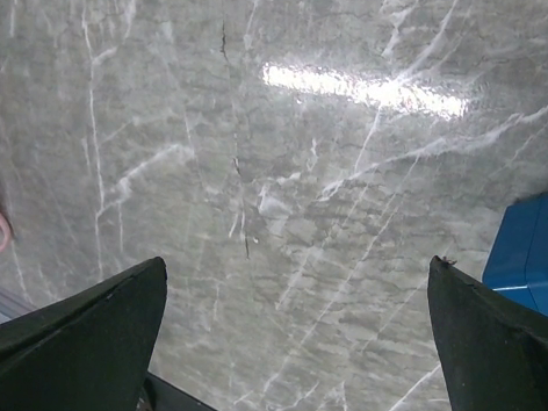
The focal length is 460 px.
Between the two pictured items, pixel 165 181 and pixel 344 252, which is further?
pixel 165 181

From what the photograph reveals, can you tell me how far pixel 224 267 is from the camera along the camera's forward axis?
1.117 ft

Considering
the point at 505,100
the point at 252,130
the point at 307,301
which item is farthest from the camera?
the point at 307,301

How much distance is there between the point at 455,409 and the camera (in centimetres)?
11.4

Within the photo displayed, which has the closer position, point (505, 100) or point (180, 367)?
point (505, 100)

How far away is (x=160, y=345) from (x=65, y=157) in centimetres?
20.9

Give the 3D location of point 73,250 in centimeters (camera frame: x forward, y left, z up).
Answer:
(46.9, 19.9, -4.5)

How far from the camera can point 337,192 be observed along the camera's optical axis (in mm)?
247

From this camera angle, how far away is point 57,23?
0.307 meters

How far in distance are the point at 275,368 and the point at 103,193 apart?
200mm

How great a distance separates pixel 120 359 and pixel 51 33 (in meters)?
0.272

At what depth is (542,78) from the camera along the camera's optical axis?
6.47 inches

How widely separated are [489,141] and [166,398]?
479mm

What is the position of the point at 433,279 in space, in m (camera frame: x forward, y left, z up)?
(0.137, -0.049, -0.023)

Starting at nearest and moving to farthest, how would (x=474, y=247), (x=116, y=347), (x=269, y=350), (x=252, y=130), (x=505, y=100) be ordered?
(x=116, y=347), (x=505, y=100), (x=474, y=247), (x=252, y=130), (x=269, y=350)

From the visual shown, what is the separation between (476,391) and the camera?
0.321 ft

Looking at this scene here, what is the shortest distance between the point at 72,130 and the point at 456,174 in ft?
0.943

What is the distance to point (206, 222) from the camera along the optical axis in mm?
326

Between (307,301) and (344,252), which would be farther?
(307,301)

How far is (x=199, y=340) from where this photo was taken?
42.1 centimetres

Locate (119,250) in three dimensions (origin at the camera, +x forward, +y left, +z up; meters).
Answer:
(0.416, 0.137, -0.040)

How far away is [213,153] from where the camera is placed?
0.286 m

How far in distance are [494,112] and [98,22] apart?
0.764ft
